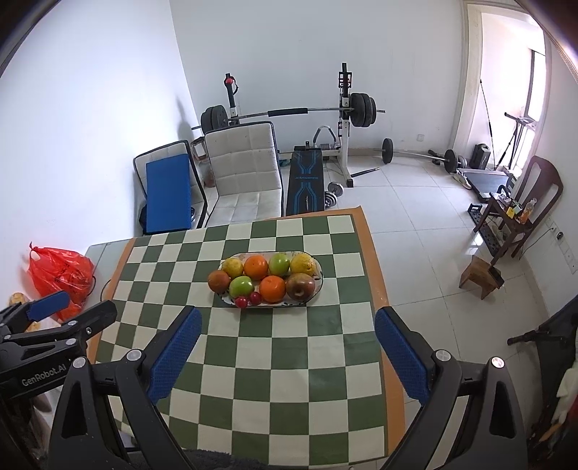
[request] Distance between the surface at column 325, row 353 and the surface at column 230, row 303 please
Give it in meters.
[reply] Roughly 0.242 m.
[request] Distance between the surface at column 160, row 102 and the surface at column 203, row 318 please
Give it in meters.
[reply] Roughly 1.678 m.
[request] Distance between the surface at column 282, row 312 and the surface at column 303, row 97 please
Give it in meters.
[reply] Roughly 2.032 m.
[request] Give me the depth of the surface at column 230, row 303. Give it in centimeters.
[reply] Roughly 49.2 cm.
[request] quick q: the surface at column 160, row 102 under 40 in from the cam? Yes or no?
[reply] No.
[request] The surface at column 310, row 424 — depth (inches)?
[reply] Roughly 12.8 in.
